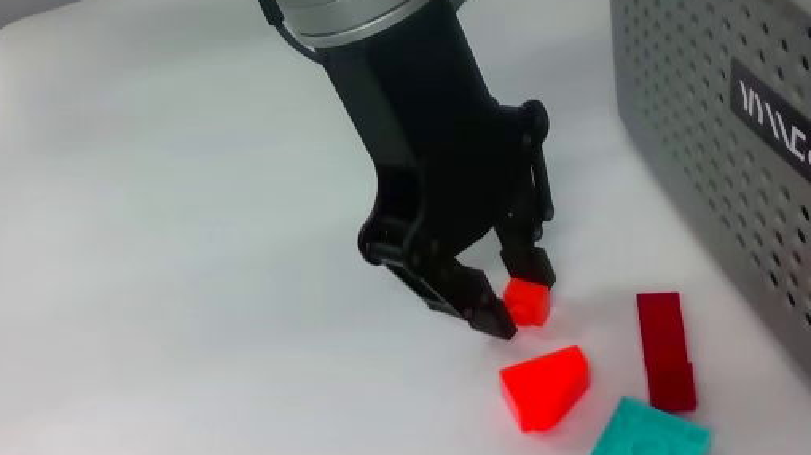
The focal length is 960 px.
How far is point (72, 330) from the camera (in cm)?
45.0
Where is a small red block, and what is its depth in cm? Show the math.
Location: (524, 301)
Edges: (505, 303), (550, 303)
Size in pixels = 550 − 505 = 45 px
Physical size ≈ 1.7 cm
Depth = focal length × physical size / size in pixels = 960 × 1.7 / 45 = 36.3 cm
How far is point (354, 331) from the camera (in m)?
0.410
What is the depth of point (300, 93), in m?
0.547
